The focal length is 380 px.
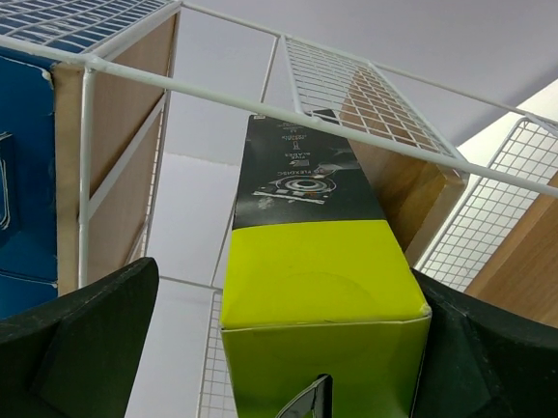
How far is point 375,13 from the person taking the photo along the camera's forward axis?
395 mm

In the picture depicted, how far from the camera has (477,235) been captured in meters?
0.472

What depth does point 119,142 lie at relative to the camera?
0.684ft

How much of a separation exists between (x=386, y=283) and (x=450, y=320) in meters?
0.017

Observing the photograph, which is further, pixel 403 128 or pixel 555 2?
pixel 555 2

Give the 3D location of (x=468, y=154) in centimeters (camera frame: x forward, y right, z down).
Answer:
(54.1, 26.7, -7.6)

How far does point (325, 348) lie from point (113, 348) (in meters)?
0.061

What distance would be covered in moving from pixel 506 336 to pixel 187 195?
632 millimetres

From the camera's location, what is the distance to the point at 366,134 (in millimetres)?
153

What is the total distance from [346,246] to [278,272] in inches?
0.87

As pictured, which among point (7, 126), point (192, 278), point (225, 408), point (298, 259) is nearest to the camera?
point (298, 259)

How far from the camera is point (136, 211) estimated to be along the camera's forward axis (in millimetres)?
321

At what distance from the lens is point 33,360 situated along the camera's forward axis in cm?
7.1

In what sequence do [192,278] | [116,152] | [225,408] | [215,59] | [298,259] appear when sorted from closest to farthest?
1. [298,259]
2. [116,152]
3. [225,408]
4. [215,59]
5. [192,278]

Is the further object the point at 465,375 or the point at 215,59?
the point at 215,59

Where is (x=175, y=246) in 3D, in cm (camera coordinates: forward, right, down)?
(63.1, -17.4, 6.3)

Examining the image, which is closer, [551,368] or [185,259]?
[551,368]

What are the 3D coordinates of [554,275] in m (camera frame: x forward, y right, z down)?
(0.363, 0.261, 0.063)

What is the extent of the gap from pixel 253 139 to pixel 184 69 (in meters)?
0.377

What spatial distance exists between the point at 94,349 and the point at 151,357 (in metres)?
0.526

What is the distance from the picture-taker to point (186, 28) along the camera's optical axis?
1.481 feet

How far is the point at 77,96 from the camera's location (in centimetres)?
13.9

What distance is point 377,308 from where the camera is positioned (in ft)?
0.302
